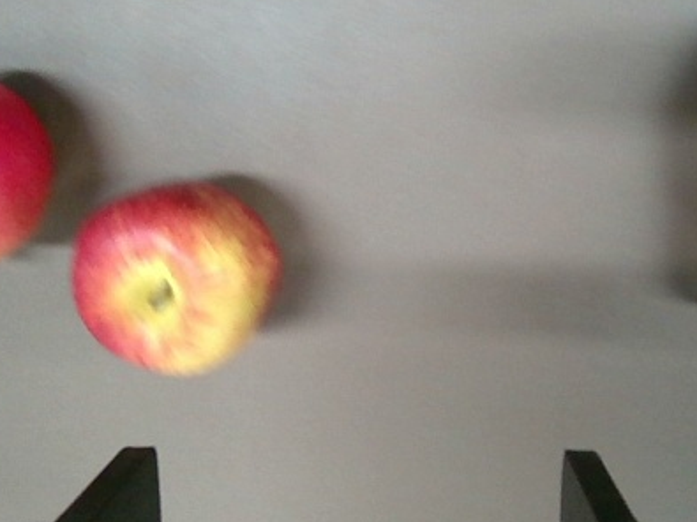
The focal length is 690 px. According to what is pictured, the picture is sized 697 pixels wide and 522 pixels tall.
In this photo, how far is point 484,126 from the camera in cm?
26.8

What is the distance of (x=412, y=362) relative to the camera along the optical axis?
1.008 ft

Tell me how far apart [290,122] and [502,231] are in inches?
3.90

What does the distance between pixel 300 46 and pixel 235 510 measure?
9.03 inches

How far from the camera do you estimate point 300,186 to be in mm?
293

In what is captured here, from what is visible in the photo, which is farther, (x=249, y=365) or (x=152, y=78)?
(x=249, y=365)

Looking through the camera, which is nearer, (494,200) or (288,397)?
(494,200)

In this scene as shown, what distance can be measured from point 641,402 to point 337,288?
0.463 ft

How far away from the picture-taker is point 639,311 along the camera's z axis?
0.277 metres

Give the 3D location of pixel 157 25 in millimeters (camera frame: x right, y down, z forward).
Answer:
(-79, -98, 285)

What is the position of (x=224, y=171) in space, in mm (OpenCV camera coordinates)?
(-53, -39, 299)

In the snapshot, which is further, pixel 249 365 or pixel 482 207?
pixel 249 365

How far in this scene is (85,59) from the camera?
11.67 inches

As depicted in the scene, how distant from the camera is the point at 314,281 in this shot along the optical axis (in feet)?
1.001

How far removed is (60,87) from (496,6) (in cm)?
18.9

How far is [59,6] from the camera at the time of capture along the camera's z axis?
0.956 ft

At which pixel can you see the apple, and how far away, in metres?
[172, 279], 0.252 metres

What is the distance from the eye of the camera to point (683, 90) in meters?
0.247
